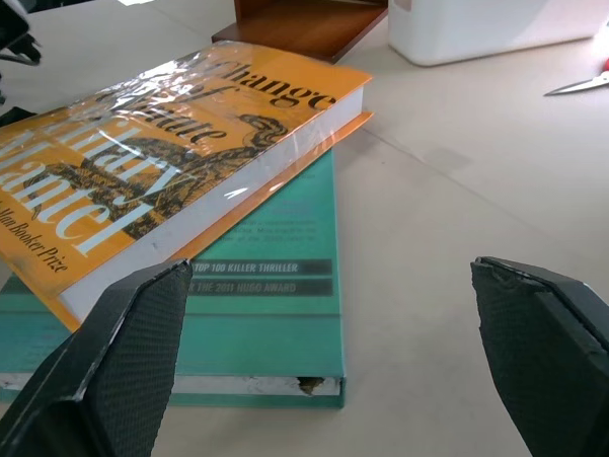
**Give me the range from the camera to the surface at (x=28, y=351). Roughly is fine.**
Approx. 155 mm

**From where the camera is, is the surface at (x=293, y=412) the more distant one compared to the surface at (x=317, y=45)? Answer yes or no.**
No

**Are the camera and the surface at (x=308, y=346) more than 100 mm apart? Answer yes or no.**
Yes

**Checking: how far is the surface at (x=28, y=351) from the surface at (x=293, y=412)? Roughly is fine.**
Approx. 109 mm

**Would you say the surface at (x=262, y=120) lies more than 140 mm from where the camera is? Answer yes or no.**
Yes

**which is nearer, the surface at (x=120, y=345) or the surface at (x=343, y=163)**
The surface at (x=120, y=345)

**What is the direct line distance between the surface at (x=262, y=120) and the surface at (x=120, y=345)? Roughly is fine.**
Approx. 204 mm

